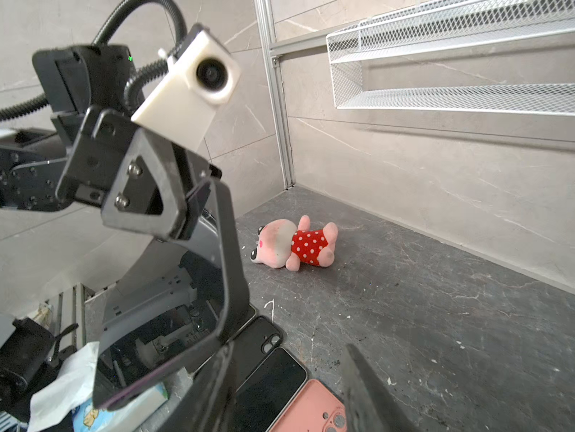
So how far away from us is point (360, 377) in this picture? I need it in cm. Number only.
7.3

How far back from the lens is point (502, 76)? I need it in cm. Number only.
38.9

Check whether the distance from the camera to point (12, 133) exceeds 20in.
no

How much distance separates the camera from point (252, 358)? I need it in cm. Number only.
40.5

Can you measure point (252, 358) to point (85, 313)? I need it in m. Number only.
0.432

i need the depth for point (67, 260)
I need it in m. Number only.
0.616

